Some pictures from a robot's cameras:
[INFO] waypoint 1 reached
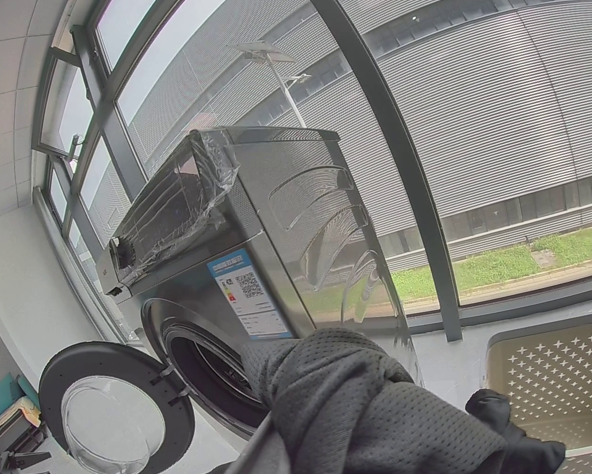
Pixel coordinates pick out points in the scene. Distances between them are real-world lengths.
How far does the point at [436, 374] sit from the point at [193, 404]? roughly 822 millimetres
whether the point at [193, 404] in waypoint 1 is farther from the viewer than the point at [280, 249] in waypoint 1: yes
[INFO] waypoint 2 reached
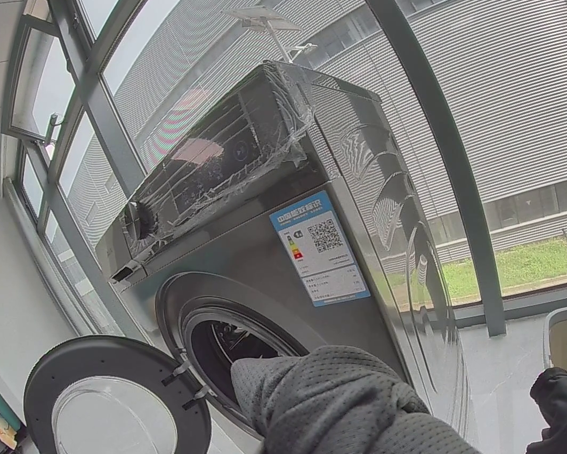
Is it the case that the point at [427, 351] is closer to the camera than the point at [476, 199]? yes
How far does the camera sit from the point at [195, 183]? roughly 310 millimetres
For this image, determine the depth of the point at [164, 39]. roughly 1223 millimetres
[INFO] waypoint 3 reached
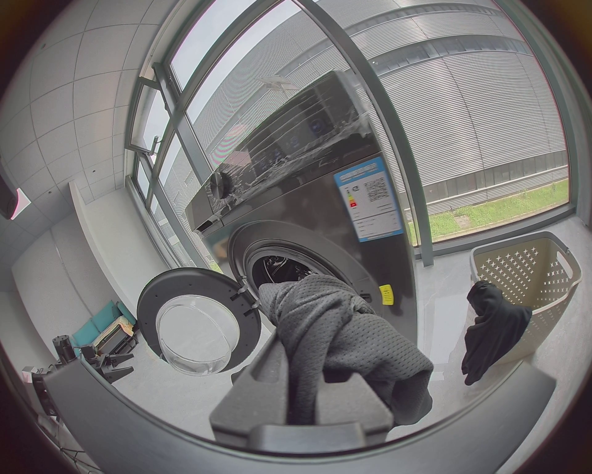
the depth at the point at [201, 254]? roughly 2443 millimetres
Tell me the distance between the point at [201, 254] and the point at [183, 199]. roughly 1001 millimetres
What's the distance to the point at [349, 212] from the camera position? roughly 226 millimetres
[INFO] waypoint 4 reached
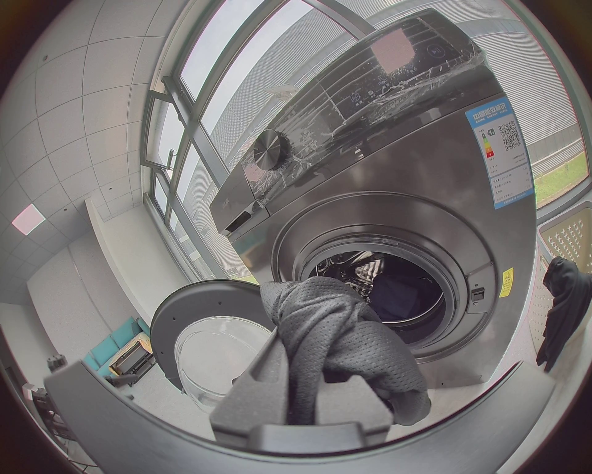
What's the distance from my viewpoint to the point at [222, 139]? roughly 1263 millimetres
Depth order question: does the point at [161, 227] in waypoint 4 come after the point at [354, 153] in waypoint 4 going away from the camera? yes
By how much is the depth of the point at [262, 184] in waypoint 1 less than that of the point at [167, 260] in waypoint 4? 2577 millimetres
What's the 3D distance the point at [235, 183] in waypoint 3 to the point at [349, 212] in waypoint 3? roughly 218 millimetres
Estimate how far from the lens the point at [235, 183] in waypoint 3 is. roughly 295 millimetres
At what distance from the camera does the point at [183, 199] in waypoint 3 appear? roughly 1849 millimetres
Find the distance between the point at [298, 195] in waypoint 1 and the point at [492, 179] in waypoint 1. roughly 807 millimetres
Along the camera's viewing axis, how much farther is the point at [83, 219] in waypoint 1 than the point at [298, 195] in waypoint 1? roughly 1904 millimetres
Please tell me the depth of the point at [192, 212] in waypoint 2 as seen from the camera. roughly 321 millimetres
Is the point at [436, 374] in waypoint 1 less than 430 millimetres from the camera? no
